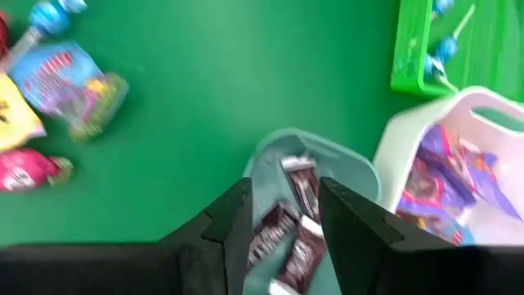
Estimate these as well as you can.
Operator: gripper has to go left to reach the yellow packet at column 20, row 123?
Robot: Yes.
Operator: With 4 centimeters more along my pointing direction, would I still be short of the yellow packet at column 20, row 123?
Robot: Yes.
